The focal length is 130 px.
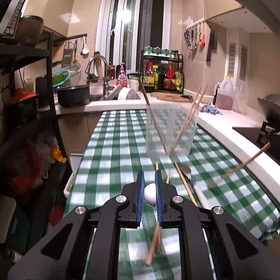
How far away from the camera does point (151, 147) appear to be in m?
0.376

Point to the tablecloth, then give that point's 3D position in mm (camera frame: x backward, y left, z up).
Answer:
[111,155], at (-394, 87, -46)

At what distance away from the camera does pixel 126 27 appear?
103.3 centimetres

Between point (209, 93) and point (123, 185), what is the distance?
0.968m

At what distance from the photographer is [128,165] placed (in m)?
0.354

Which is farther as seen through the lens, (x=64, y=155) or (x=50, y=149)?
(x=64, y=155)

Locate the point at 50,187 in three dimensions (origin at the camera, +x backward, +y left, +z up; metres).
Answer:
(-0.633, 0.549, -0.284)

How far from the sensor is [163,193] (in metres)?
0.085

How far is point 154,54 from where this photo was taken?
101.6 centimetres

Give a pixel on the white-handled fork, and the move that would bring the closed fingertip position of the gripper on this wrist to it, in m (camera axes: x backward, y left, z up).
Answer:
(195, 183), offset (-0.154, -0.120, -0.069)

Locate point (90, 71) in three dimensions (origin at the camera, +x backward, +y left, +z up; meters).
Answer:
(-1.133, 0.501, 0.674)

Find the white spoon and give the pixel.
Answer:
(149, 194)

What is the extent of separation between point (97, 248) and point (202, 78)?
107.1 centimetres

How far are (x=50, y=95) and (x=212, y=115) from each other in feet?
3.094

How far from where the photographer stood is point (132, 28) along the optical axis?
1.040 metres

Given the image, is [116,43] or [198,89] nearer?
[198,89]

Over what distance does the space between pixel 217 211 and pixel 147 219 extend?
0.622ft

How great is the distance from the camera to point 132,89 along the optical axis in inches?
37.57

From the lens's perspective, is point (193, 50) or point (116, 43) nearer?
point (193, 50)

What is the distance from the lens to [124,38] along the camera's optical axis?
1095 mm
